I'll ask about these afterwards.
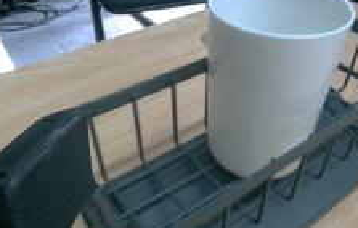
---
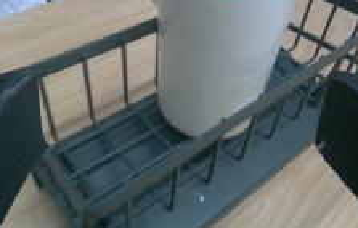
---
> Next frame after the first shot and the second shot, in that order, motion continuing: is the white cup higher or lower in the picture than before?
Higher
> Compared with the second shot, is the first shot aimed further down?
No
